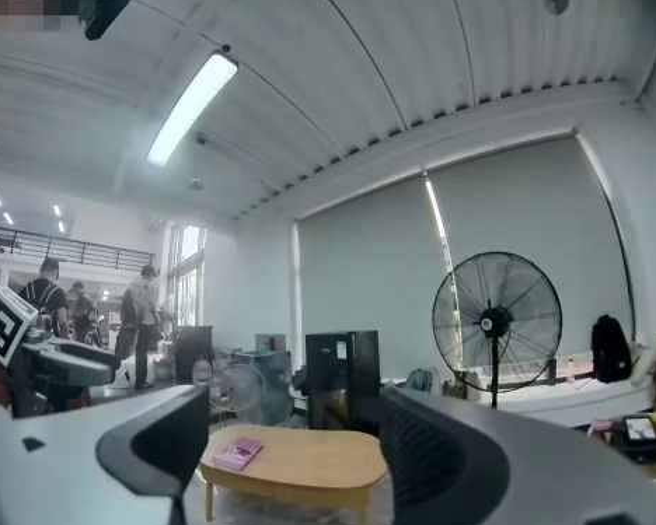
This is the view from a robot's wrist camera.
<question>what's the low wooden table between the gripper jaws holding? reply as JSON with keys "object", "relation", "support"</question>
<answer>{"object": "pink-purple book", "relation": "on", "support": "low wooden table"}</answer>
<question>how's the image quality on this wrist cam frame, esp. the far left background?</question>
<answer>The image is soft and hazy, with the background on the far left looking washed out.</answer>
<question>the spot at (438, 363) or the table at (304, 459) nearer to camera</question>
<answer>The table at (304, 459)</answer>
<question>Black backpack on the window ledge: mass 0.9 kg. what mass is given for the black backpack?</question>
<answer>0.9 kg</answer>
<question>Need depth of the spot at (283, 368) from the camera. Use m.</question>
<answer>2.21 meters</answer>
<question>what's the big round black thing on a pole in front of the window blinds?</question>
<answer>It's a large pedestal fan with a wire cage.</answer>
